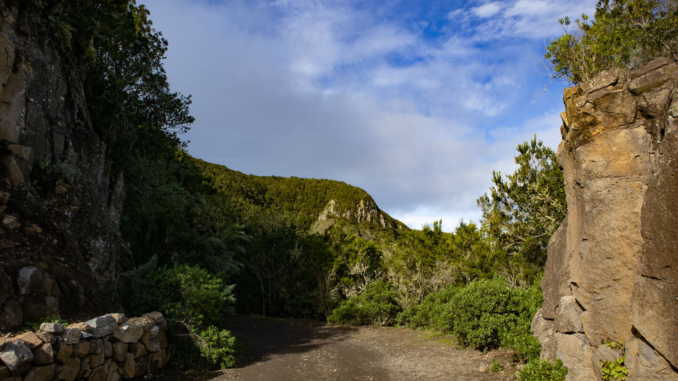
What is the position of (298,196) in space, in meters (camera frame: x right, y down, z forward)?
(-4.66, 0.73, 40.78)

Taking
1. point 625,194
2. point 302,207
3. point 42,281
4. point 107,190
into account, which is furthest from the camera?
point 302,207

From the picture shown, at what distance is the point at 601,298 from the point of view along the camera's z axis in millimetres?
5168

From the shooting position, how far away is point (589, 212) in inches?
214

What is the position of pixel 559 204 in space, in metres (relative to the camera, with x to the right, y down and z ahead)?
(7.36, 0.48, 11.91)

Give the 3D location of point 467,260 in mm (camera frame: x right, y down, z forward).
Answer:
(5320, 2889, 14734)

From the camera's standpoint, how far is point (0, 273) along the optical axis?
5.98m

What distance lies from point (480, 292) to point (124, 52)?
44.1 ft

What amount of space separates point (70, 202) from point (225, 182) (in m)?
28.2

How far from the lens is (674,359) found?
13.2ft

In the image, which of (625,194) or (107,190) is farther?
(107,190)

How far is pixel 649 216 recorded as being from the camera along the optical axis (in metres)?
4.43

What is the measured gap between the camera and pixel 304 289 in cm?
1836

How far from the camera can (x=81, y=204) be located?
843 centimetres

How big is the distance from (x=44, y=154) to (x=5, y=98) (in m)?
1.27

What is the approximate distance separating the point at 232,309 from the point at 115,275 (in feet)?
10.9

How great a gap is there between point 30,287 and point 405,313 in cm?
1148

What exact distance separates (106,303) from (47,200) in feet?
8.38

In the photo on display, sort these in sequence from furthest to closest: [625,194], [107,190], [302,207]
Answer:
[302,207], [107,190], [625,194]

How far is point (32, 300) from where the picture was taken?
20.4ft

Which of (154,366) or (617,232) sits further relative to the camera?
(154,366)

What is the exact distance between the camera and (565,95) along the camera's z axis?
6.33m

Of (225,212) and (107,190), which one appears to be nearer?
(107,190)
